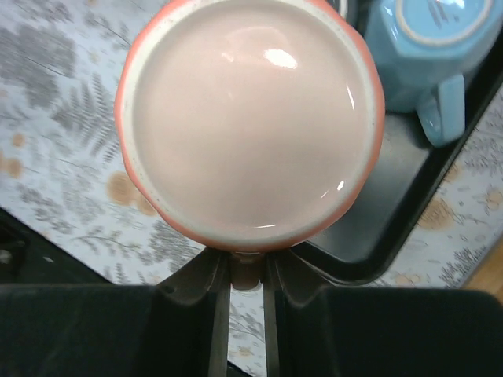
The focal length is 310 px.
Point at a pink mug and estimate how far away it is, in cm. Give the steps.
Location: (250, 101)
Edge pixels: (117, 126), (383, 126)
Span in the image = 383 - 117 = 266 px
True span ≈ 7.1 cm
Distance from the camera = focal length × true span / span in the image = 310 × 7.1 / 266 = 8.3 cm
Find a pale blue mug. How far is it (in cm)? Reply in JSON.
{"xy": [425, 43], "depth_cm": 16.9}
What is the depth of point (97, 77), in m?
0.36
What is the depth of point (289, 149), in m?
0.08
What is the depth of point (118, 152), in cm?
36.4
